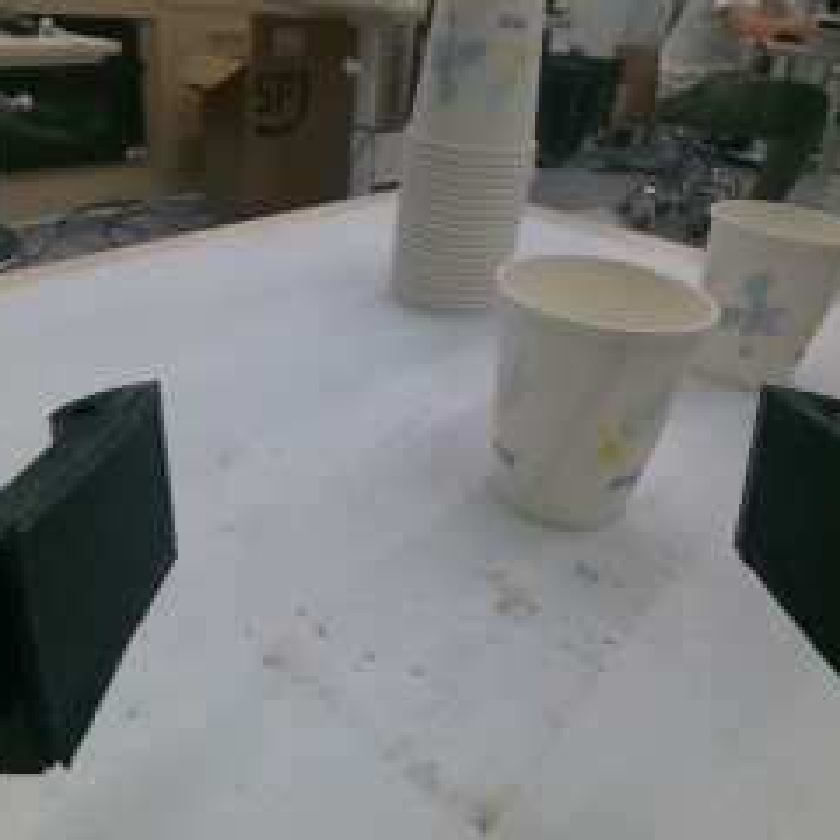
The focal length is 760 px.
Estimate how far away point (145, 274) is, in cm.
44.8
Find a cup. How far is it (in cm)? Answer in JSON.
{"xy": [586, 362], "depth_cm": 23.0}
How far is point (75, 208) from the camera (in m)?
2.450
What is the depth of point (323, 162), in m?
2.527
